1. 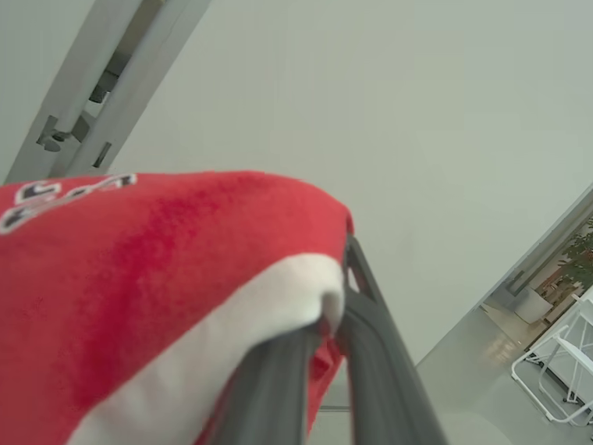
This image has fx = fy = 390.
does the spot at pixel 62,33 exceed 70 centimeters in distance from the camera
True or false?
false

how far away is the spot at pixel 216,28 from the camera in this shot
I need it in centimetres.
Along the camera's viewing axis, the spot at pixel 216,28 is 38.4 centimeters out.

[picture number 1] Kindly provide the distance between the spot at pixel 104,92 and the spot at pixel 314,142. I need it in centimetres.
Straight-line distance, the spot at pixel 104,92 to the spot at pixel 314,142: 23.4 centimeters.

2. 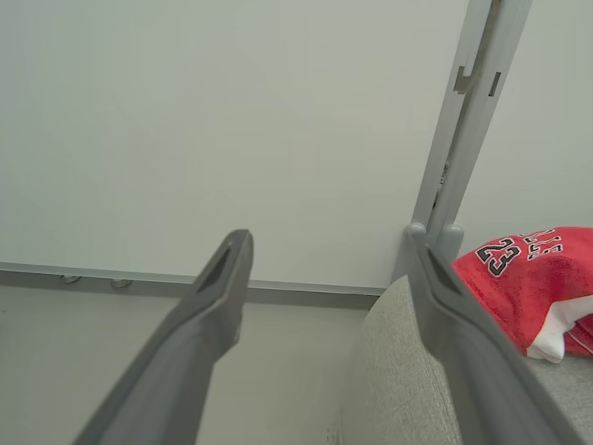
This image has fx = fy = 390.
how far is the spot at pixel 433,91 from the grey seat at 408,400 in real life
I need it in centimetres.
The straight-line distance between the grey seat at 408,400 and the spot at pixel 433,91 is 42.9 centimeters.

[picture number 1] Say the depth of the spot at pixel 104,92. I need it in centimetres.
The spot at pixel 104,92 is at a depth of 40.5 centimeters.

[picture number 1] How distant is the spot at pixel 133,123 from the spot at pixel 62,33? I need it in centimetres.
The distance from the spot at pixel 62,33 to the spot at pixel 133,123 is 9.8 centimeters.

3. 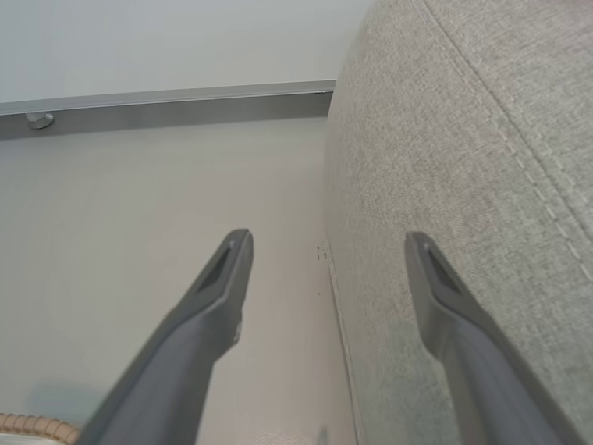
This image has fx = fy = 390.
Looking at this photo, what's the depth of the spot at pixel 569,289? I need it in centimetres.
The camera sees the spot at pixel 569,289 at a depth of 9.0 centimeters.

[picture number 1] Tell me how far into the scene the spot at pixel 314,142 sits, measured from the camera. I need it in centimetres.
From the lens, the spot at pixel 314,142 is about 48.1 centimeters away.

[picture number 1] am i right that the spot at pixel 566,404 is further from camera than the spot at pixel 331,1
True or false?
true

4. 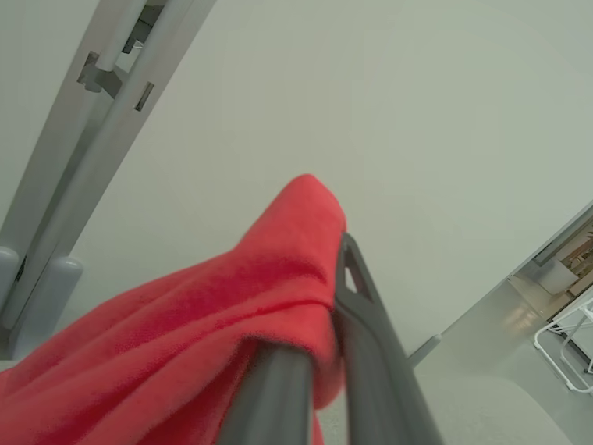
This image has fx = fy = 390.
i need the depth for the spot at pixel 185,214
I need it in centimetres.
Seen from the camera, the spot at pixel 185,214 lies at a depth of 47.6 centimeters.

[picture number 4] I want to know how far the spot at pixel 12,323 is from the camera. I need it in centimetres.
The distance from the camera to the spot at pixel 12,323 is 49.0 centimeters.

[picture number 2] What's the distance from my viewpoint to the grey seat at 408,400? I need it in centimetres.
The grey seat at 408,400 lies at roughly 29.3 centimeters from the camera.

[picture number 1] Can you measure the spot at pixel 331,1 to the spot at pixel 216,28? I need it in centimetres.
From the spot at pixel 331,1 to the spot at pixel 216,28 it is 12.1 centimeters.

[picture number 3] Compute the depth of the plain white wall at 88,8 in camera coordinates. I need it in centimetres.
The camera sees the plain white wall at 88,8 at a depth of 46.6 centimeters.

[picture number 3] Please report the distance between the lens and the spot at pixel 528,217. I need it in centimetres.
From the lens, the spot at pixel 528,217 is about 10.6 centimeters away.

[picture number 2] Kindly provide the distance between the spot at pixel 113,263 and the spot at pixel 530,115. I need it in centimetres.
A string stretched from the spot at pixel 113,263 to the spot at pixel 530,115 would measure 72.8 centimeters.

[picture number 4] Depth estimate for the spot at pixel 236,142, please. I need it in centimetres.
The camera sees the spot at pixel 236,142 at a depth of 44.3 centimeters.

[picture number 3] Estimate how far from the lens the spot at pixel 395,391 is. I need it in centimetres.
From the lens, the spot at pixel 395,391 is about 15.1 centimeters away.

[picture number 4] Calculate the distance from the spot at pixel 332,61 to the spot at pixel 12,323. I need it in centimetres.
From the spot at pixel 332,61 to the spot at pixel 12,323 it is 50.8 centimeters.

